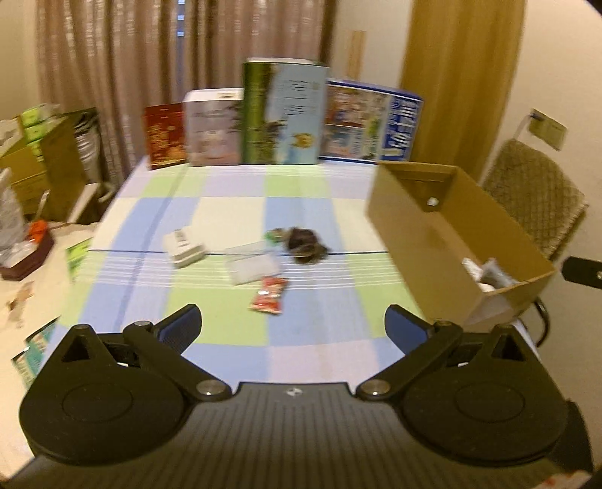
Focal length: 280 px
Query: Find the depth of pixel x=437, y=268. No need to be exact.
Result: approximately 0.36 metres
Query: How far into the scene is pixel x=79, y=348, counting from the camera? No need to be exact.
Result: approximately 0.07 metres
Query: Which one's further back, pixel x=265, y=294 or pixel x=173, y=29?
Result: pixel x=173, y=29
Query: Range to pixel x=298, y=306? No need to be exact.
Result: approximately 0.41 metres
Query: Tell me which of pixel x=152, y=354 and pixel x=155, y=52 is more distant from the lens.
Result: pixel x=155, y=52
